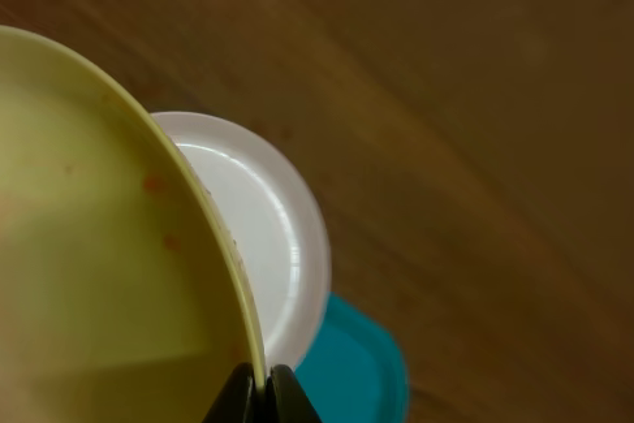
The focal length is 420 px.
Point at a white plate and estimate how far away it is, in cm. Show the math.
Position in the image: (251, 180)
Opposite edges: (214, 117), (315, 333)
Span in the image = sqrt((315 - 214)**2 + (333 - 117)**2) = 238 px
True span ~ 15.4 cm
Distance from the camera = focal length * true span / span in the image = 420 * 15.4 / 238 = 27.2 cm
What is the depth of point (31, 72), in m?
0.108
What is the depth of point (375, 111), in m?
0.404
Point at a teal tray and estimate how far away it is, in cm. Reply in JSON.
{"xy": [352, 371], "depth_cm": 32.5}
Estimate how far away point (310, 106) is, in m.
0.366
